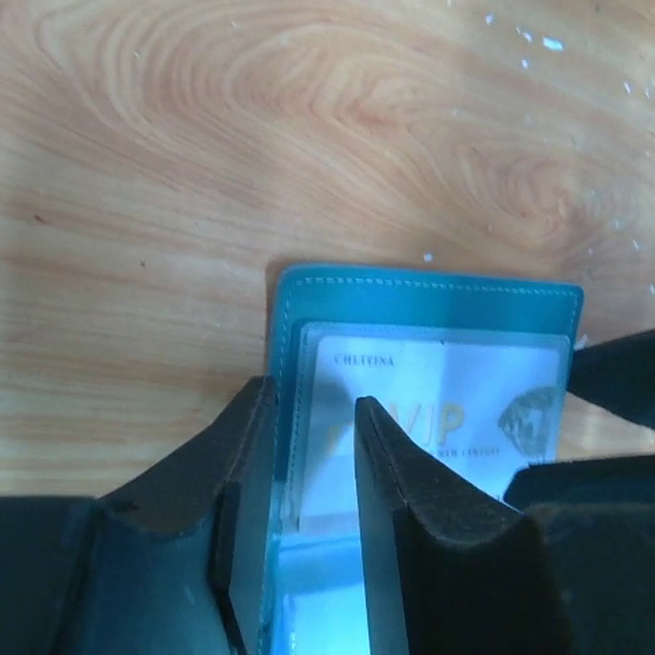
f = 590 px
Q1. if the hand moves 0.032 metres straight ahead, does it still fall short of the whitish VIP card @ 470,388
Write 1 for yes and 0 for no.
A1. 0

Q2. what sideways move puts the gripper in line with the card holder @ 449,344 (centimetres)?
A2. About 3.7 centimetres right.

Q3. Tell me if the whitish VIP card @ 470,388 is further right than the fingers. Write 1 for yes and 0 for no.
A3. 1

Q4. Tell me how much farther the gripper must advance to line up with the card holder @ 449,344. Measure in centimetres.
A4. About 2.6 centimetres, forward only.

